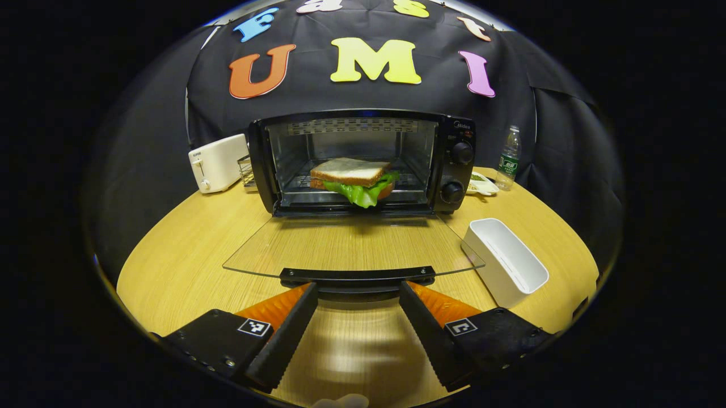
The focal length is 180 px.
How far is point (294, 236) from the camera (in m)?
0.27
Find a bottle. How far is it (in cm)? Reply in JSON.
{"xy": [505, 180], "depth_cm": 37.1}
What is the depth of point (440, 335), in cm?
6.2
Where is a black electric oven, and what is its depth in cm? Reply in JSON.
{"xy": [424, 142], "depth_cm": 25.0}
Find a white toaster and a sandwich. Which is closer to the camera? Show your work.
White toaster: pixel (212, 159), depth: about 33.3 cm
Sandwich: pixel (359, 179), depth: about 23.7 cm
Compare the depths: 23.7 < 33.3
Closer to the camera: sandwich
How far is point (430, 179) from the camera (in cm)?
25.3
